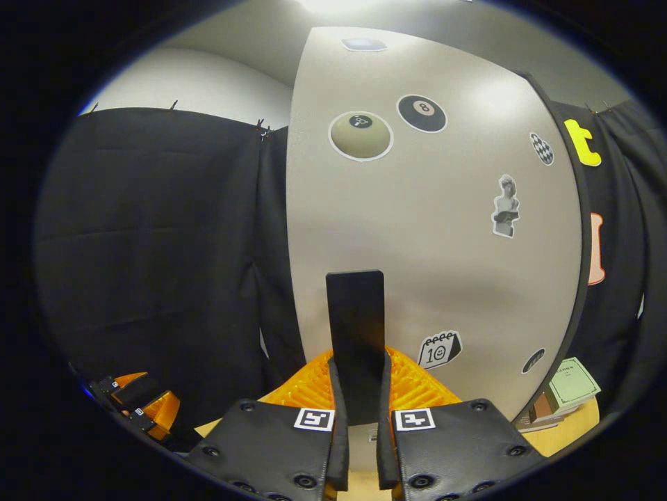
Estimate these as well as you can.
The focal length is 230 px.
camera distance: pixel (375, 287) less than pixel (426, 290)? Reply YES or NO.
YES.
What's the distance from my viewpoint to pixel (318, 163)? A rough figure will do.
Roughly 153 mm.
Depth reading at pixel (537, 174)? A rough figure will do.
Roughly 155 mm.
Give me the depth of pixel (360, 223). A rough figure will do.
Roughly 151 mm.
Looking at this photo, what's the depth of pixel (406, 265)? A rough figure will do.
Roughly 151 mm.
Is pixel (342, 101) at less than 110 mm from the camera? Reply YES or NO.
NO.
